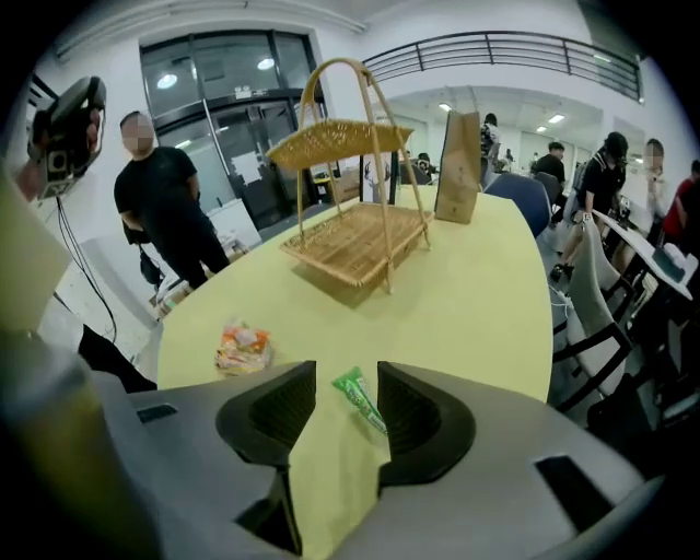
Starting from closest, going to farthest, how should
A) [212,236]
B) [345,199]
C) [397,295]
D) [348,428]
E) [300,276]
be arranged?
[348,428] → [397,295] → [300,276] → [212,236] → [345,199]

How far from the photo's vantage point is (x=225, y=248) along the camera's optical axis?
163.2 cm

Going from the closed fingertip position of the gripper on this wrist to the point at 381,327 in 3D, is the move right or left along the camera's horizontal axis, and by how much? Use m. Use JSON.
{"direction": "right", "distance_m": 0.052}

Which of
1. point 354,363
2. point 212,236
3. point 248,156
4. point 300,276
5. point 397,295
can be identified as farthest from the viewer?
point 248,156

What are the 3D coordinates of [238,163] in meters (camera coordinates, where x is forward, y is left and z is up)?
(2.179, 1.847, 2.018)

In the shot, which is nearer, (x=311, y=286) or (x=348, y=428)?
(x=348, y=428)

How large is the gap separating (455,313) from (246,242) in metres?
2.953

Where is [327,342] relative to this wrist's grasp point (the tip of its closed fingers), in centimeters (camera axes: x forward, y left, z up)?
(10.6, 1.9, -2.9)

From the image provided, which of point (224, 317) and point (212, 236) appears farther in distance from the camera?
point (212, 236)

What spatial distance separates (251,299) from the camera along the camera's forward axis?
30.4cm

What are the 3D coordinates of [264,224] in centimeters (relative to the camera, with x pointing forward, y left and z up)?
(296.5, 162.8, 111.4)

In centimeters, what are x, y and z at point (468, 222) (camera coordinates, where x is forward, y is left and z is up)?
(35.8, -31.2, 15.2)

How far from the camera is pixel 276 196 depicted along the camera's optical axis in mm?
2903

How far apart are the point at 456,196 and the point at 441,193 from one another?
40mm

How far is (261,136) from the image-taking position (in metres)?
2.199

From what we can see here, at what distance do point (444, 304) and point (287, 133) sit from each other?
12.692ft

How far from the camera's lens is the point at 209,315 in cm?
28.7

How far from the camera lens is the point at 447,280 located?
0.248 meters

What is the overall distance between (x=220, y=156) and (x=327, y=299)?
10.886ft

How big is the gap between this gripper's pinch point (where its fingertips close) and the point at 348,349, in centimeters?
10.1

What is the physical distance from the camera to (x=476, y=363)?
0.153 metres

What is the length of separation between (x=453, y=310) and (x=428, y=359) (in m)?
0.083

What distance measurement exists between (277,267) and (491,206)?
28.59 inches

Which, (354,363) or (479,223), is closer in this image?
(354,363)

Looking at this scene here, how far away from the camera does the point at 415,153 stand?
4.678m

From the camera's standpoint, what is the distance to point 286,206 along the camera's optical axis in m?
3.126

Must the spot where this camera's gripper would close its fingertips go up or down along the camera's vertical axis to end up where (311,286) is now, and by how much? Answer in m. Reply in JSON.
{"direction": "up", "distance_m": 0.045}
